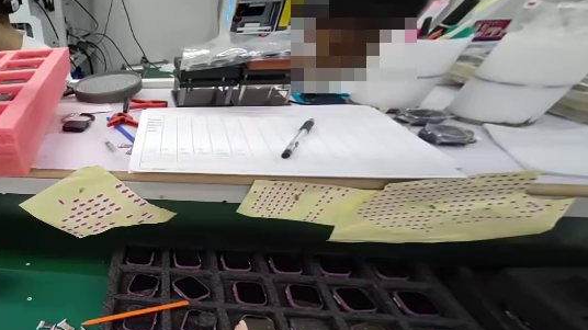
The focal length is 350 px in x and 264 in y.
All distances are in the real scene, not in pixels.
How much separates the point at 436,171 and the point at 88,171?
32.5cm

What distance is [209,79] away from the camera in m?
0.558

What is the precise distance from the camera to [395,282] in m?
0.580

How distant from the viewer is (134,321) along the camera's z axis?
1.198 ft

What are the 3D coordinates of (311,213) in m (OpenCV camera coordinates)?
(0.021, 0.068, 0.438)

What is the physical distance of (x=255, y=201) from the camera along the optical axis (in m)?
0.409

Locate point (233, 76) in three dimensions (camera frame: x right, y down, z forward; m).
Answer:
(-0.080, -0.161, 0.557)

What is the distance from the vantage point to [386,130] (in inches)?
20.83

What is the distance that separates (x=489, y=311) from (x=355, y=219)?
25.4 cm

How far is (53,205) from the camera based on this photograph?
13.97 inches

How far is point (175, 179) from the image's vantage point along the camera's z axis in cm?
36.1

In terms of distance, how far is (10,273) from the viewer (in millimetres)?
406

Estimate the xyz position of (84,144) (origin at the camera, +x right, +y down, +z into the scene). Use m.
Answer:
(-0.227, -0.048, 0.391)

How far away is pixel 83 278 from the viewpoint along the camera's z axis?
0.448 m
